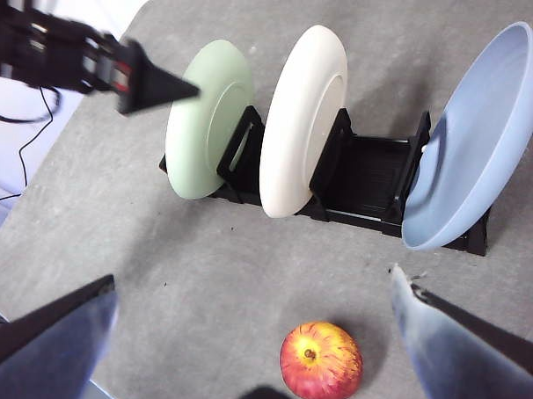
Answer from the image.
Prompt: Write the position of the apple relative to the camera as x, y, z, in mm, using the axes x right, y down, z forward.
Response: (54, 134, 349)

